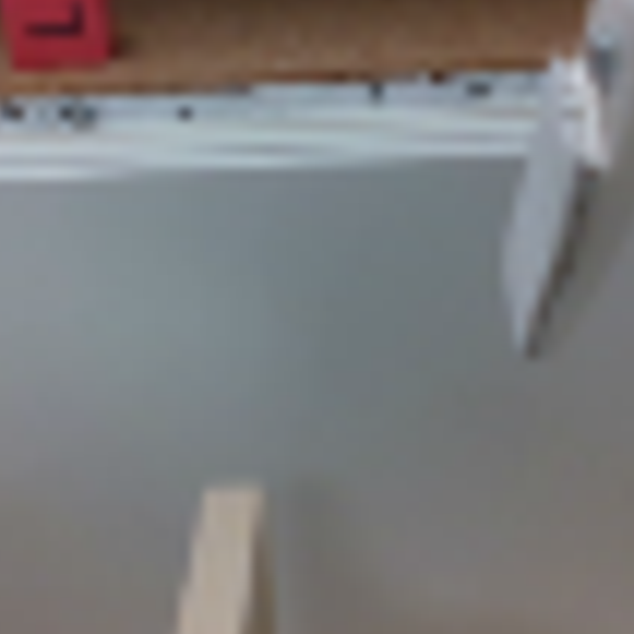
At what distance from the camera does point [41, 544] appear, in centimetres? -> Approx. 43.2cm
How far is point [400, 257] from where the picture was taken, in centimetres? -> Approx. 39.2cm
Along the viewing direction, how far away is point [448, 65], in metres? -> Approx. 0.434m
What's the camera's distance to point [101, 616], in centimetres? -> Approx. 44.4cm
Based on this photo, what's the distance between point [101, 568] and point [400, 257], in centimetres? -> Approx. 15.2cm
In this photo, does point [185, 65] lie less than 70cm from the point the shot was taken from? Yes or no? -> Yes
